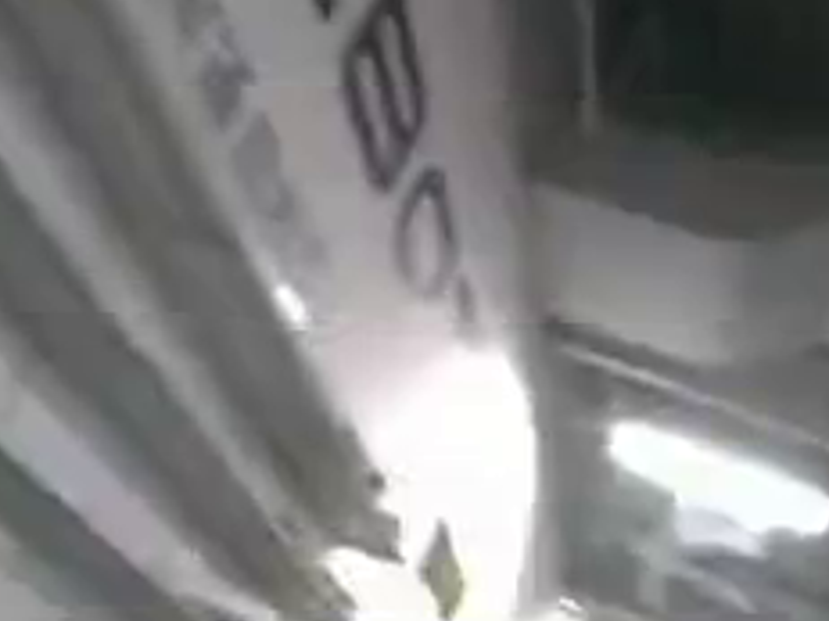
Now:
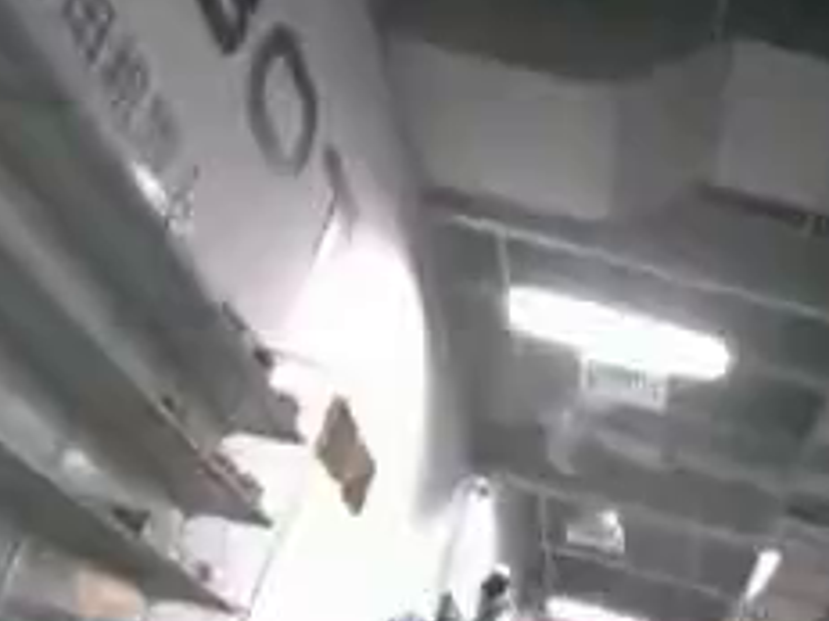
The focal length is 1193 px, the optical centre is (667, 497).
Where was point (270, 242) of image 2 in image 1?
[396, 366]
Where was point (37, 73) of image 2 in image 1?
[207, 218]
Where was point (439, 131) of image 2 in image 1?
[566, 269]
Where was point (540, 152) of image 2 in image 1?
[664, 301]
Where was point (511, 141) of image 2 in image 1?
[637, 289]
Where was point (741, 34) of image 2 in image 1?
out of view
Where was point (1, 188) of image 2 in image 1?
[159, 313]
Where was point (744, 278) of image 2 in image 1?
out of view
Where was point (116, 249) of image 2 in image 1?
[255, 375]
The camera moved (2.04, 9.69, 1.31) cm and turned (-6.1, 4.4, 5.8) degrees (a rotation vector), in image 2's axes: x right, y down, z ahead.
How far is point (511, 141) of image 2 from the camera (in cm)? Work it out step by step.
In image 1: (637, 289)
Lens distortion: small
With the camera's turn undone = (637, 289) rotated by (6.1, -4.4, -5.8) degrees = (515, 163)
Disparity in y = 163 - 141 = 22 px
Pixels from centre = 163 - 497 = -334 px
Depth = (focal length * move down - pixels from centre * move ahead) / disparity = (1193 * 9.69 - (-334) * 1.31) / 22 = (11560.17 - (-437.54)) / 22 = 11997.71 / 22 = 545.4 cm
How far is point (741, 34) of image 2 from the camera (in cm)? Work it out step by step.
In image 1: out of view, so can't triangulate
Estimated depth ~ 473.3 cm
